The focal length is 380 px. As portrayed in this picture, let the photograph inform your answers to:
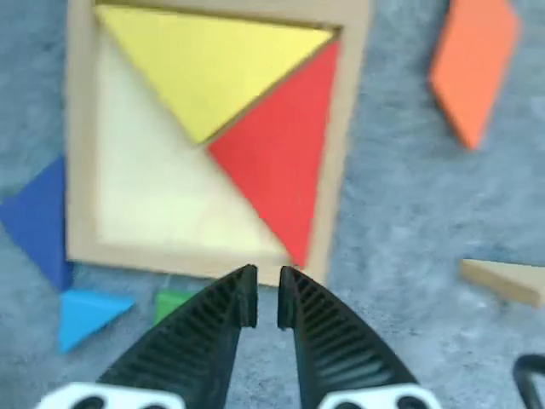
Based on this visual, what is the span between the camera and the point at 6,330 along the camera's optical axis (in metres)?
0.20

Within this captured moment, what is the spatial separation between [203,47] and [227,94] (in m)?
0.02

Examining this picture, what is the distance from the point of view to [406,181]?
16.8 centimetres

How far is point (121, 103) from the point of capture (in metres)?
0.17

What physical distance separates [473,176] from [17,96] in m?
0.21

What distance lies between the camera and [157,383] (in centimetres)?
7.9

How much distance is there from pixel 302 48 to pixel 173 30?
0.05 meters

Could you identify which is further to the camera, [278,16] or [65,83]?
[65,83]

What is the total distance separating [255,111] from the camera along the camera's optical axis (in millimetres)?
159

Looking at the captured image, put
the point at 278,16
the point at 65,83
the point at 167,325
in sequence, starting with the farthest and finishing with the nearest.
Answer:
the point at 65,83
the point at 278,16
the point at 167,325

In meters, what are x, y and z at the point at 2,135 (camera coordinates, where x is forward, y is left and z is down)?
(0.179, 0.130, -0.033)

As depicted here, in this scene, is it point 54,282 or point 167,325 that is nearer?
point 167,325

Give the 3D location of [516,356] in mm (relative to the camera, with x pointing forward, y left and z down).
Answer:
(181, -111, 72)

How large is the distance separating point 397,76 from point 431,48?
0.02 metres

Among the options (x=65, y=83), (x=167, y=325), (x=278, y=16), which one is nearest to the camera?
(x=167, y=325)

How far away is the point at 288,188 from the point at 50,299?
13.6cm

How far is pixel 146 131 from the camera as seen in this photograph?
0.17m

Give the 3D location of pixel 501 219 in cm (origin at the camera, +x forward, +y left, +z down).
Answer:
(16.8, -9.6, 0.6)

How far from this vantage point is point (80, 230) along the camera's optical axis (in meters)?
0.18

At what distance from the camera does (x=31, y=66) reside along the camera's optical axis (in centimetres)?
17.1

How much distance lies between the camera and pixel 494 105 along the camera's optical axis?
15.9 cm

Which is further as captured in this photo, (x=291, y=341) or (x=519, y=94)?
(x=291, y=341)

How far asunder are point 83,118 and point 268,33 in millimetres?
87
